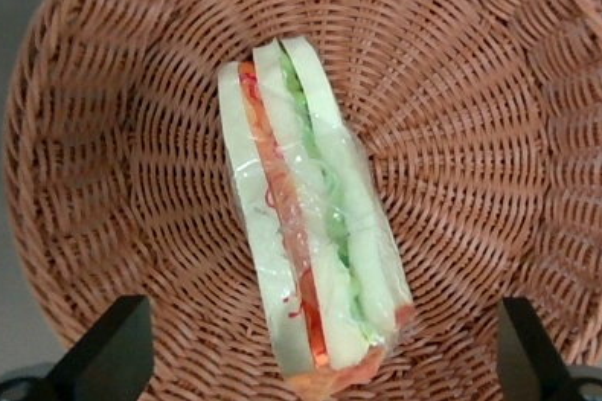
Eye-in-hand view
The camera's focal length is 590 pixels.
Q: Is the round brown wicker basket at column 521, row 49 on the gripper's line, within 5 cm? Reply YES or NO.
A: NO
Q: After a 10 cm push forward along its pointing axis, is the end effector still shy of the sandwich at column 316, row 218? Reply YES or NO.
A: NO
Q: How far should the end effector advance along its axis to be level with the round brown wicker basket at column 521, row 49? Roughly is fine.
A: roughly 0.14 m
